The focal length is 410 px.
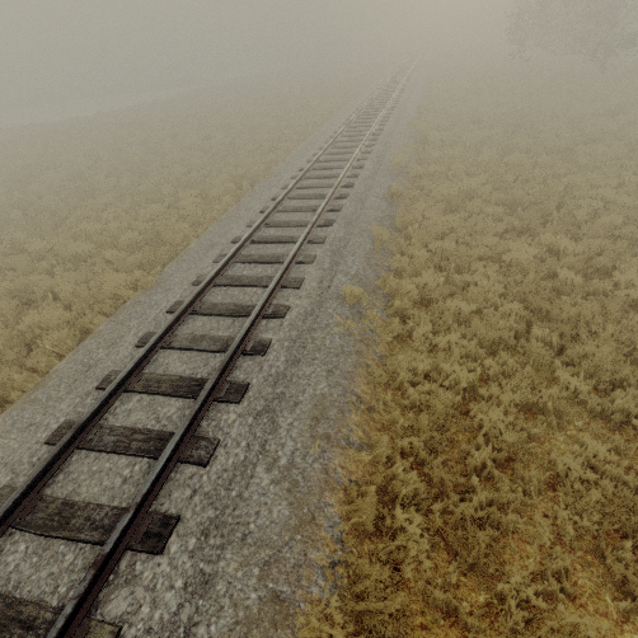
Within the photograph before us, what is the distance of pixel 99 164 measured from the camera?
76.2ft

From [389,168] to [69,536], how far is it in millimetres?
14641

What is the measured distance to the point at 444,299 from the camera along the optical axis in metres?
8.59

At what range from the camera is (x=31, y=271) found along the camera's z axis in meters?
11.4

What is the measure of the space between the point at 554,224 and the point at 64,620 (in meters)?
11.3

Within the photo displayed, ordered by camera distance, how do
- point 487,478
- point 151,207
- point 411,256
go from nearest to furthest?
point 487,478 < point 411,256 < point 151,207

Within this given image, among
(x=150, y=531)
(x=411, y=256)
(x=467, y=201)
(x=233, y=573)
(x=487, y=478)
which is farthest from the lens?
(x=467, y=201)

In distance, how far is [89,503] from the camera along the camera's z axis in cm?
481

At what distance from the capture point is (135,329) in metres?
8.08

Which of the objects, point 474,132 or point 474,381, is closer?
point 474,381

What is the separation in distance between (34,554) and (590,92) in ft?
103

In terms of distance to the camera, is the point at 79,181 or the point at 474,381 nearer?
the point at 474,381

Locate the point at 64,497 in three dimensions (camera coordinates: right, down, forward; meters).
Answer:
(-3.11, 2.19, 4.99)

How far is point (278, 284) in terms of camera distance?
859cm

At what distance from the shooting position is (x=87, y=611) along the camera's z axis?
12.6 feet

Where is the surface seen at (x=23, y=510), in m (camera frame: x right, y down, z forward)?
(-3.49, 2.27, 4.84)

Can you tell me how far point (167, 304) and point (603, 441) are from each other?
316 inches

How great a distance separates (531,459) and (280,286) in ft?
18.0

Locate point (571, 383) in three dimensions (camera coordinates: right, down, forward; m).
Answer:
(3.73, 0.95, 5.89)

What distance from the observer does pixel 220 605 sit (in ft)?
12.9

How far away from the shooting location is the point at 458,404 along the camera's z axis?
20.2 feet

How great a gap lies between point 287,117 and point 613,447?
2757 centimetres

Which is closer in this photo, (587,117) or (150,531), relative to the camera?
(150,531)
